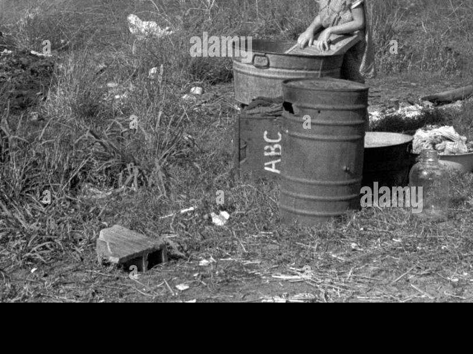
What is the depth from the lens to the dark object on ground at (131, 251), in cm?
444.5
